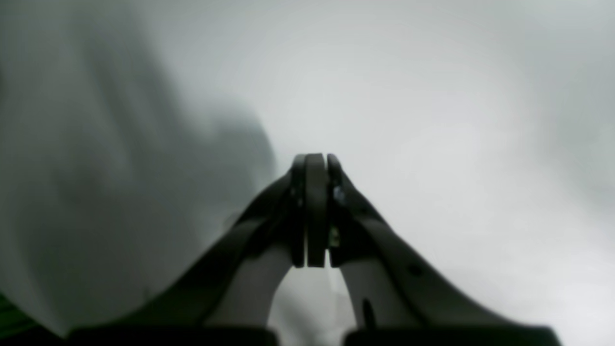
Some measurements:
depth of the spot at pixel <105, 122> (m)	0.195
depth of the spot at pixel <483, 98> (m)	0.156
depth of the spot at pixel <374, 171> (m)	0.168
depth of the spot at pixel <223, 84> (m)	0.182
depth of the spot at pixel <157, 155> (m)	0.190
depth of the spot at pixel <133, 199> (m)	0.194
